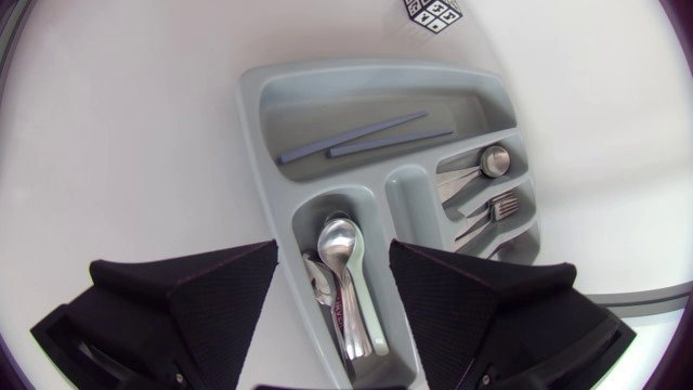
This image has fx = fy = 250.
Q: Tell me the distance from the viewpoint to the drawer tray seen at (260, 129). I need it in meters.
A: 0.141m
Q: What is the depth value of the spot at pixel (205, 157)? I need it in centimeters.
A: 15.3cm
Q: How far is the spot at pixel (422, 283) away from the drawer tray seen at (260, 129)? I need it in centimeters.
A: 11.9cm
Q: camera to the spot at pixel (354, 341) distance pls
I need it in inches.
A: 6.8in
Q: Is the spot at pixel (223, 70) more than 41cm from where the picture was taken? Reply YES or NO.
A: NO
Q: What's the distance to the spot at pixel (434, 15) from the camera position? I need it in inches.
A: 10.9in
